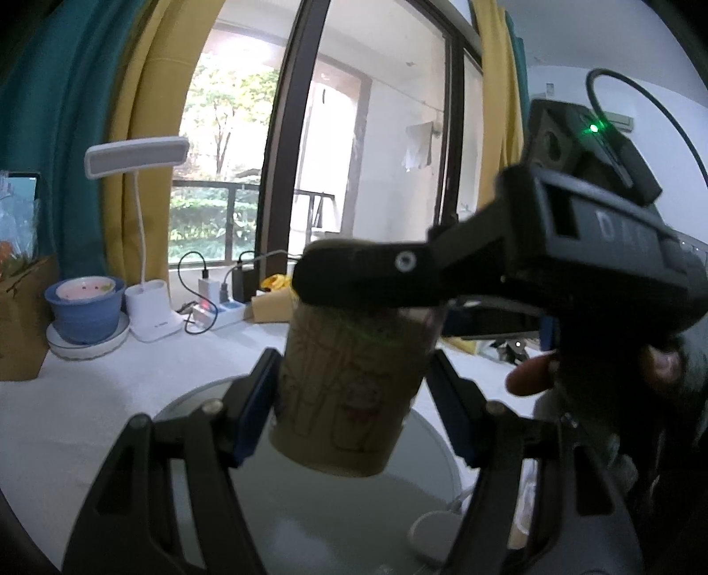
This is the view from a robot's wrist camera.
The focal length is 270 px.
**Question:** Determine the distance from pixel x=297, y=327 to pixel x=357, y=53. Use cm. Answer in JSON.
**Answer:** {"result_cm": 109.6}

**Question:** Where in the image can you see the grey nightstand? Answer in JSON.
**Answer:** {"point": null}

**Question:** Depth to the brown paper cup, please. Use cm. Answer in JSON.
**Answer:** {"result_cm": 8.3}

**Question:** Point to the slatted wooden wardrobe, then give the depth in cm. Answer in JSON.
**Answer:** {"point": null, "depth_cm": null}

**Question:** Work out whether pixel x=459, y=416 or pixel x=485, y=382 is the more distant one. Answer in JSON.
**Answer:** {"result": "pixel x=485, y=382"}

